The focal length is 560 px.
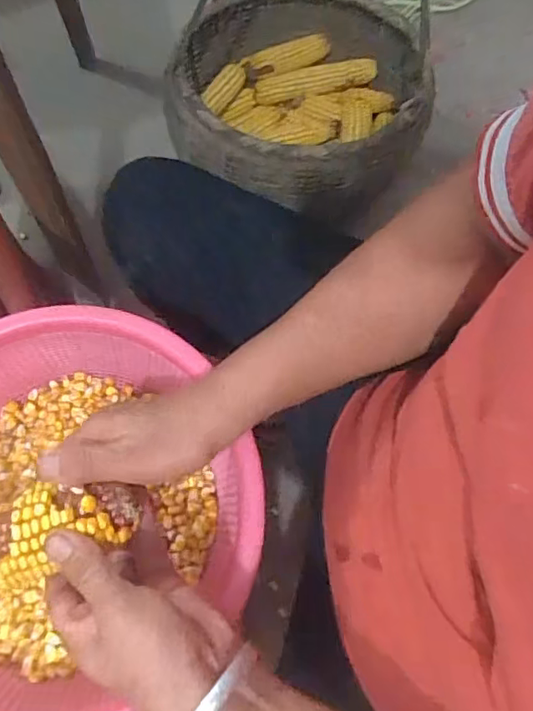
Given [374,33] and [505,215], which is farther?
[374,33]

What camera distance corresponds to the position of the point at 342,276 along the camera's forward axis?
1.197 ft

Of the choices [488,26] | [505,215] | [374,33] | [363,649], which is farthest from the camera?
[488,26]

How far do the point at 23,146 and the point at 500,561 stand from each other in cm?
59.5

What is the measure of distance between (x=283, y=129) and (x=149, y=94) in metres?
0.362

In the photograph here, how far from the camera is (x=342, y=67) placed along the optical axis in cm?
94.9

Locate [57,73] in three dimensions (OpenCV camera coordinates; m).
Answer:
(-0.432, -0.583, 1.043)

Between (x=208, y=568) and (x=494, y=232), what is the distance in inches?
12.43

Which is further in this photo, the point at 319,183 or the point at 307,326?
the point at 319,183

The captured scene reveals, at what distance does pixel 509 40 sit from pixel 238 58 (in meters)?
0.755

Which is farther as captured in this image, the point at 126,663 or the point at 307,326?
the point at 307,326

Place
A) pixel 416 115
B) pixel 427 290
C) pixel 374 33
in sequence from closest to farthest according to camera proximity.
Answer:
pixel 427 290 < pixel 416 115 < pixel 374 33

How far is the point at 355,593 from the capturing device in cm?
39.0

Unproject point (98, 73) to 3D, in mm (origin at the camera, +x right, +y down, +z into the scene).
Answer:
(-359, -601, 1086)

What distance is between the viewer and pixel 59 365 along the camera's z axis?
47.7cm

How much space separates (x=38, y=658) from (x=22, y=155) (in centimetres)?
49.3

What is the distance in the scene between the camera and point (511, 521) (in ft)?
0.828

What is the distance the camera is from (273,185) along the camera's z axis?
762mm

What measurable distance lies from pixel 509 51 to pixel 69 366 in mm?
1331

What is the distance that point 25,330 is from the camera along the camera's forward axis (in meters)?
0.427

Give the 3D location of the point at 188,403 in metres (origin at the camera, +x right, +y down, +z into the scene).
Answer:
(-0.049, 0.027, 0.346)

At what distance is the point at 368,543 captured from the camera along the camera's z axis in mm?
375

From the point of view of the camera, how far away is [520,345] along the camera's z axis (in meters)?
0.250
